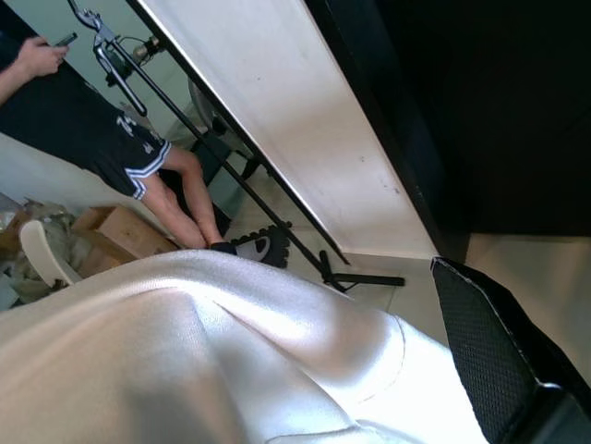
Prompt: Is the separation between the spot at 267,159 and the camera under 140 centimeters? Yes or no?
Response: Yes

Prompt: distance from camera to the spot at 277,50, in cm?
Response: About 65.5 centimeters

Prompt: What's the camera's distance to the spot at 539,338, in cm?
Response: About 7.3 centimeters

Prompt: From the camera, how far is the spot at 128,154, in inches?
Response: About 50.3 inches

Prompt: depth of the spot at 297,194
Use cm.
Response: About 100.7 centimeters

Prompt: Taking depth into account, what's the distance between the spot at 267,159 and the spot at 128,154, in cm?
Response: About 61.6 centimeters

